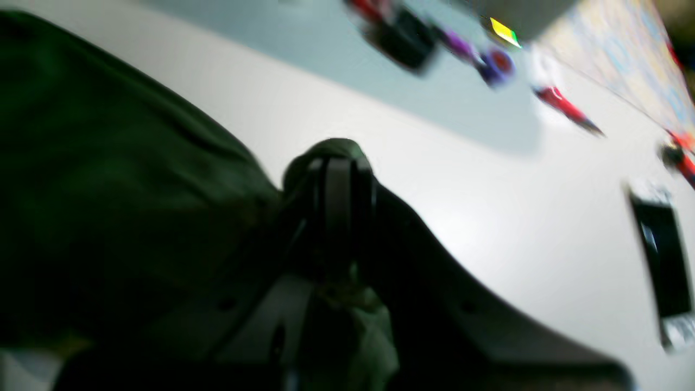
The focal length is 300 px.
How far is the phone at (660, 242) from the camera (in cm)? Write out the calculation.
Physical span ≈ 25.0 cm
Edge pixels: (647, 181), (684, 348)
Span in the image = √((684 - 647)² + (348 - 181)²) = 171 px
Distance = focal length × physical span / span in the image = 300 × 25.0 / 171 = 43.9 cm
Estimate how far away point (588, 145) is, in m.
0.454
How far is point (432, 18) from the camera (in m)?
0.396
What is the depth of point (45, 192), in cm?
18.8
